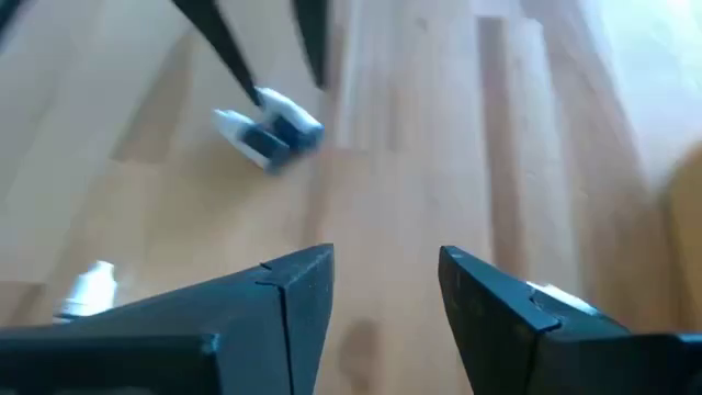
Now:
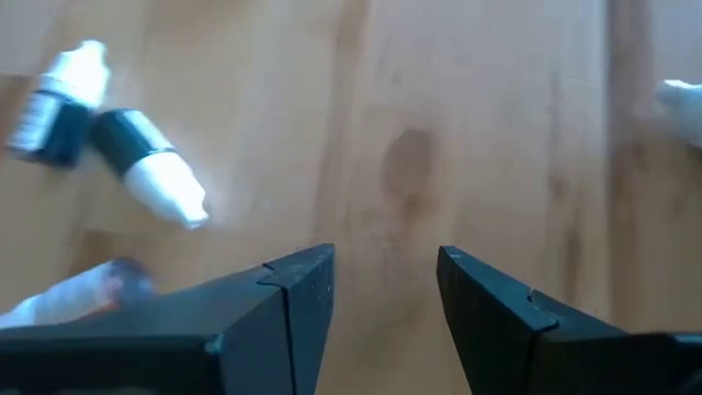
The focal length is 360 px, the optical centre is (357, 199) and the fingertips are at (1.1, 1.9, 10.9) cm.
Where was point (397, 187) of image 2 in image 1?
[350, 369]
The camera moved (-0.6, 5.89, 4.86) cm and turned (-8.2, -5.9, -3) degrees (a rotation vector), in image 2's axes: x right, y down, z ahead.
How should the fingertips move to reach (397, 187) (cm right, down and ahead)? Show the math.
In image 1: (350, 369)
Lens distortion: small
Without the rotation = (350, 369) rotated by (8.2, 5.9, 3) degrees = (379, 310)
Shift in y = 310 − 187 = 123 px
Pixels from centre = 310 − 199 = 111 px
Depth = (focal length × move down − pixels from centre × move ahead) ÷ shift = (360 × 5.89 − 111 × 4.86) ÷ 123 = (2120.4 − 539.46) ÷ 123 = 1580.94 ÷ 123 = 12.9 cm
Right of the camera = (x − centre x) × depth ÷ focal length = (397 − 357) × 12.9 ÷ 360 = 1.4 cm
Down from the camera = (y − centre y) × depth ÷ focal length = (187 − 199) × 12.9 ÷ 360 = -0.4 cm
Offset = (right, down, depth) − fingertips = (1.4, -0.4, 12.9) − (1.1, 1.9, 10.9) = (0.3, -2.3, 2.0) cm
If I closed now, would that point be between the fingertips? no
